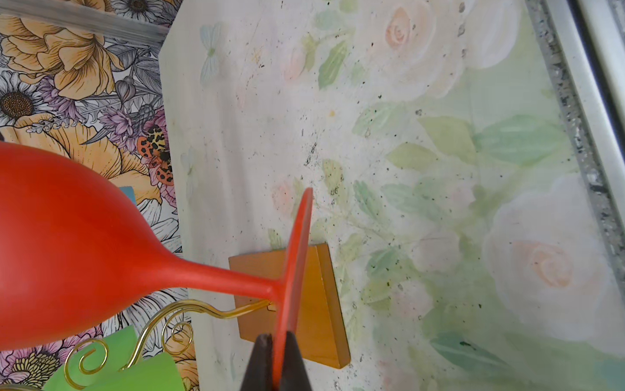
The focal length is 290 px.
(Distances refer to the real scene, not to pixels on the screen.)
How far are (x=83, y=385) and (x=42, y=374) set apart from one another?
0.421 meters

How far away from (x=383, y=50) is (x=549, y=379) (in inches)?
10.07

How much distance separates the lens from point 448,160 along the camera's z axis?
244mm

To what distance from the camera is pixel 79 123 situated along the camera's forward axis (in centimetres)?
60.4

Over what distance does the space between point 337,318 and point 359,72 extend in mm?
240

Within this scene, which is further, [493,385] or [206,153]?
[206,153]

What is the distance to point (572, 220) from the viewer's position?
19.9 cm

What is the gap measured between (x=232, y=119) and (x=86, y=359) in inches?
13.87

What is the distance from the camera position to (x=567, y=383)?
0.208 m

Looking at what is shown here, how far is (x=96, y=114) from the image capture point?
24.81 inches

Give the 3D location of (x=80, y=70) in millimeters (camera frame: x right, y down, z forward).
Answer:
(-548, -275, 622)

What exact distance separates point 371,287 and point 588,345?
14.8cm

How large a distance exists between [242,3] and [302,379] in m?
0.486

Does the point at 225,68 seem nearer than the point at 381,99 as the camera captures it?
No

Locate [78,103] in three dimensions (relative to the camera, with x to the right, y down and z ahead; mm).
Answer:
(-540, -197, 607)

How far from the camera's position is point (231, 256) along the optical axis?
0.512 m

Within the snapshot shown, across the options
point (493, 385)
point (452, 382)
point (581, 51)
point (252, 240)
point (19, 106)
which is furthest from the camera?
point (19, 106)

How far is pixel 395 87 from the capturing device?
26.9 centimetres

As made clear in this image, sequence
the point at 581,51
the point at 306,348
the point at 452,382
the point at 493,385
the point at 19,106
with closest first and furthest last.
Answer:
the point at 581,51 → the point at 493,385 → the point at 452,382 → the point at 306,348 → the point at 19,106

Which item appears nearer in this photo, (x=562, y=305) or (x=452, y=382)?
(x=562, y=305)

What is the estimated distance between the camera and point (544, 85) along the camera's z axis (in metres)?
0.201

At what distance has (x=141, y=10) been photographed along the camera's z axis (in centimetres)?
67.2

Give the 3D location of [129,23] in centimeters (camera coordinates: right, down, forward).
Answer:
(-47.2, -41.5, 69.1)
